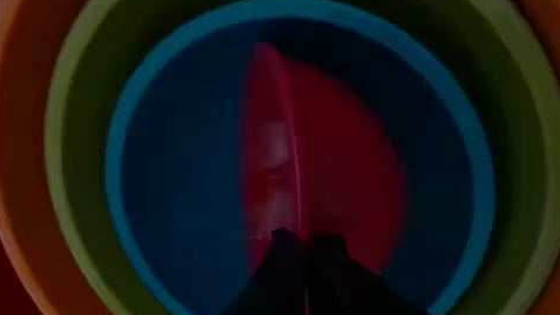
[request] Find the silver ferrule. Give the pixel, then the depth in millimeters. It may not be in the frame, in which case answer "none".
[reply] none
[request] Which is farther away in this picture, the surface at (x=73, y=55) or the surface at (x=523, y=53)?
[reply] The surface at (x=73, y=55)
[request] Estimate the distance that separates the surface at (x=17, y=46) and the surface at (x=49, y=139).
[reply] 37 millimetres
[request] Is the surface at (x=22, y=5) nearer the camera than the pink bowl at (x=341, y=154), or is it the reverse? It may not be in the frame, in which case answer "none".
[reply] The pink bowl at (x=341, y=154)
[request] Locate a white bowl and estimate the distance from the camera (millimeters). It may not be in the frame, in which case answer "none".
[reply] none
